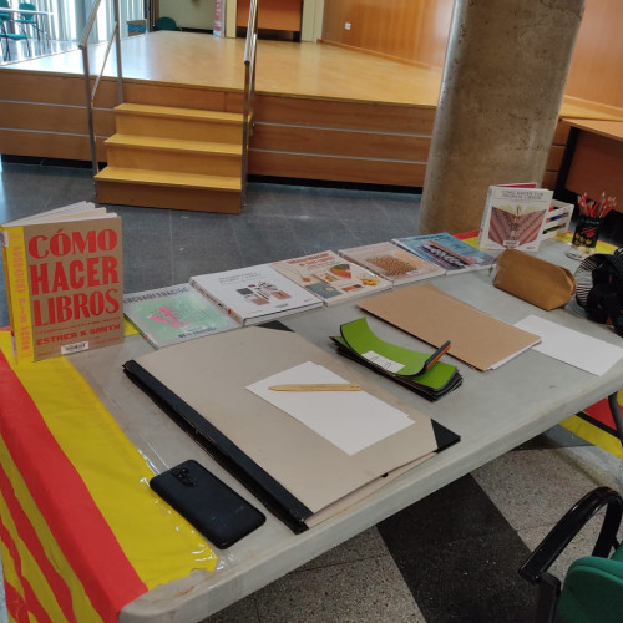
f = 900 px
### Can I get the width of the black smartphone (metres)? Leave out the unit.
0.07

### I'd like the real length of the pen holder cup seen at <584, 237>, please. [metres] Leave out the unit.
0.10

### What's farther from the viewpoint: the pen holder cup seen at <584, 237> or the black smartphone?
pen holder cup

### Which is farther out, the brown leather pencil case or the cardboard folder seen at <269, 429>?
brown leather pencil case

